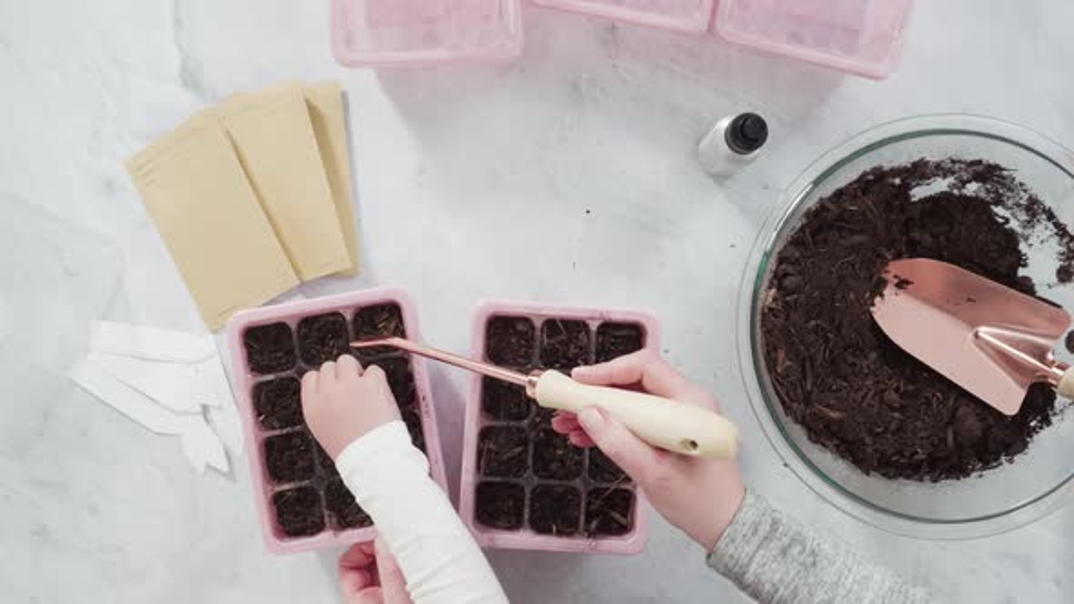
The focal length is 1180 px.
The maximum extent of the small scoop with copper handle seen at (614, 401) is roughly 24.4 centimeters.
Measured across, the small glass bottle comes to 3.8 centimeters.
Depth comparison of the small scoop with copper handle seen at (614, 401) and the small glass bottle: the farther is the small glass bottle.
